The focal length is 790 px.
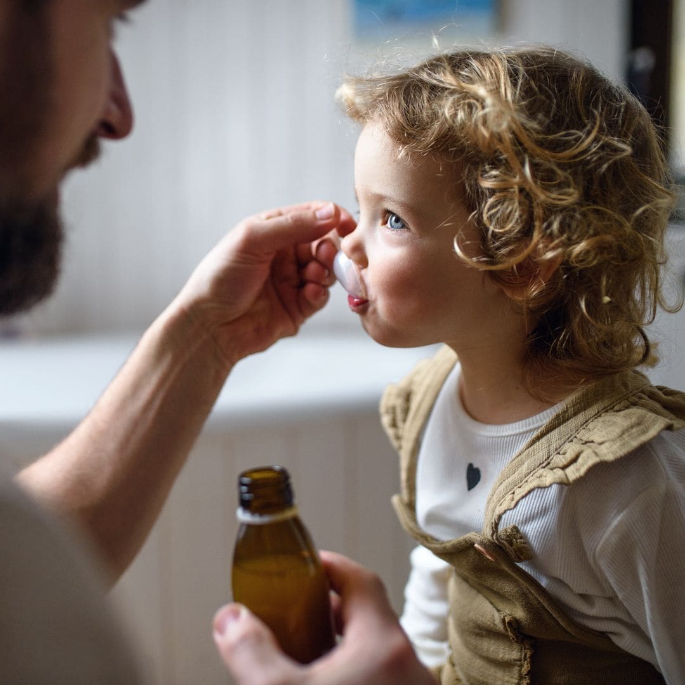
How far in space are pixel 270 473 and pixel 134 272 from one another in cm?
218

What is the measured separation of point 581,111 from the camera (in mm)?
582

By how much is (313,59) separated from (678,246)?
64.7 inches

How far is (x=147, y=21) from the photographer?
2.42 metres

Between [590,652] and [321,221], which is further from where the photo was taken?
[321,221]

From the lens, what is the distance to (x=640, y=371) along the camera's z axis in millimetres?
677

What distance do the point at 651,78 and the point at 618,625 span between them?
4.51 feet

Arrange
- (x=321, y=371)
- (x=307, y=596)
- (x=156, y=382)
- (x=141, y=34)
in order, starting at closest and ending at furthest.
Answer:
(x=307, y=596)
(x=156, y=382)
(x=321, y=371)
(x=141, y=34)

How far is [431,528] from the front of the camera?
689mm

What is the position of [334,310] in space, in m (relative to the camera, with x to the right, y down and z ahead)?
(-0.02, -0.09, 2.33)

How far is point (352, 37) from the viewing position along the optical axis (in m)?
2.12

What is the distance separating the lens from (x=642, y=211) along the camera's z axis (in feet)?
1.95

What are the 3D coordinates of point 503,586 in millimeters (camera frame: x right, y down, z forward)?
(123, 186, 601)

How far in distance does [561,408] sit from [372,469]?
0.70 meters

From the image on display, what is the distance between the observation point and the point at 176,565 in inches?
45.8

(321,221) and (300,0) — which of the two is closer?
(321,221)

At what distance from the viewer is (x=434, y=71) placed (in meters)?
0.62

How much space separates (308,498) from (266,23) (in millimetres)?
1595

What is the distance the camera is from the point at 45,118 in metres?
0.54

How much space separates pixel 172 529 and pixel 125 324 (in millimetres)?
1534

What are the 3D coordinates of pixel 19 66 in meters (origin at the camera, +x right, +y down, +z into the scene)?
(-0.21, -0.18, 0.51)

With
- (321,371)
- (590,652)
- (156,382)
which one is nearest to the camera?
(590,652)

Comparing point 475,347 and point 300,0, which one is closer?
point 475,347
